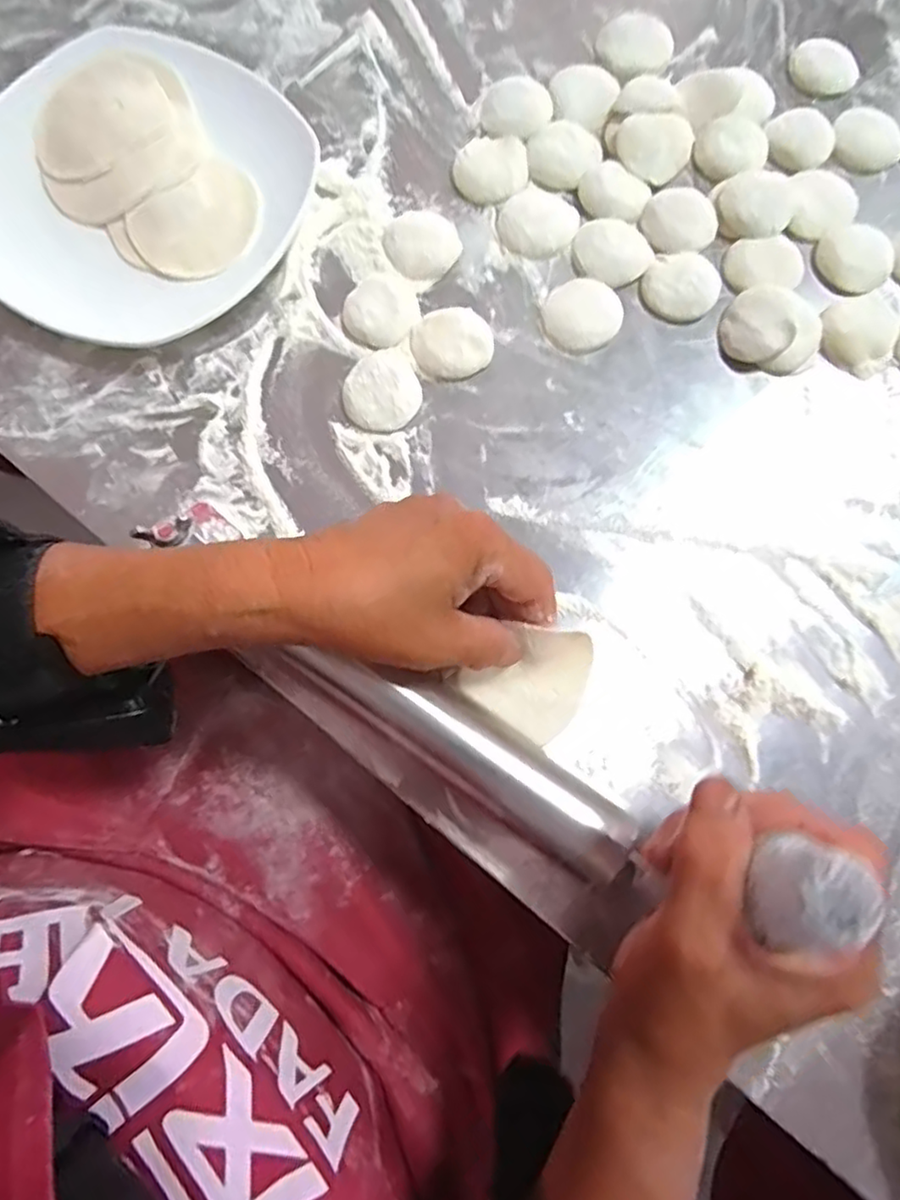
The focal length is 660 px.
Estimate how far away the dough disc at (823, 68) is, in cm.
39.1
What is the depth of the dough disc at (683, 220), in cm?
36.2
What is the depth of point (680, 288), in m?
0.349
